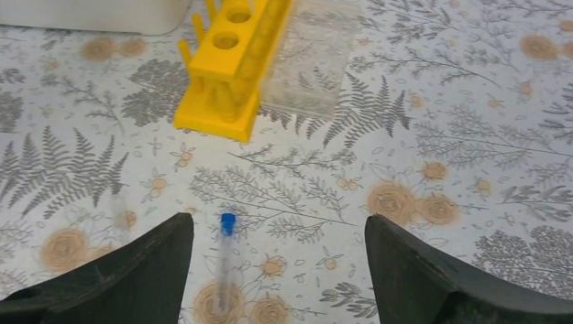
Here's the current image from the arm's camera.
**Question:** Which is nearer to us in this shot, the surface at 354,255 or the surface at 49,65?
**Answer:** surface at 354,255

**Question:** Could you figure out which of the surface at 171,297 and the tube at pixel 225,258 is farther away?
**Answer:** tube at pixel 225,258

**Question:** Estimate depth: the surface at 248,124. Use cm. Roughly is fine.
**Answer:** 39

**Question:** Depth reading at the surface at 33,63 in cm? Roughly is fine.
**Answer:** 45

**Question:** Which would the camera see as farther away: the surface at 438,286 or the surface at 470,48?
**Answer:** surface at 470,48

